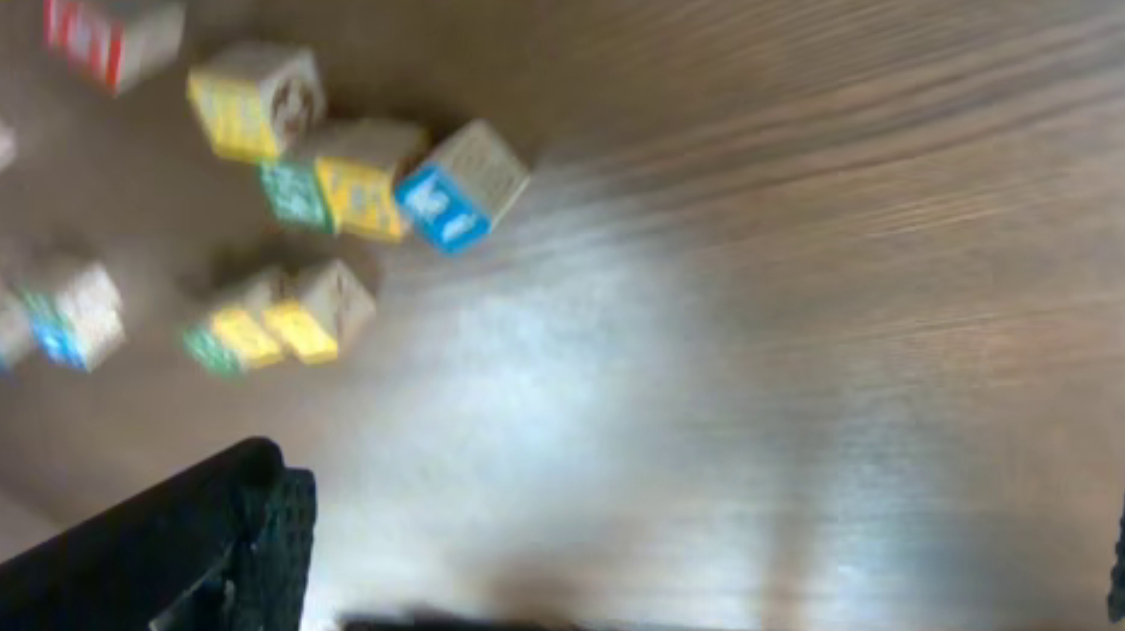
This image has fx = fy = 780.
- To crop this photo so the blue-faced cube at pixel (456, 193) stays in but the yellow-faced cube at pixel (254, 92) is cut off, which side should I trim from, right or left?
- Left
- Sliding the blue-faced cube at pixel (456, 193) straight sideways in the image until it meets the yellow-faced cube at pixel (254, 92), which direction would it travel: left or right?
- Left
